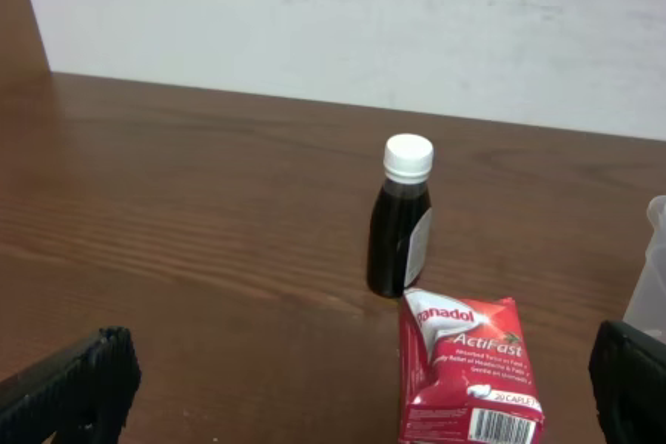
Answer: to be horizontally centred in the photo, the packet moves left.
camera-frame move from the white cap near (410,153) to the packet near (469,391): 2.3 cm right, 12.1 cm down and 5.5 cm back
Toward the packet, the bottle must move in the image in this vertical direction: down.
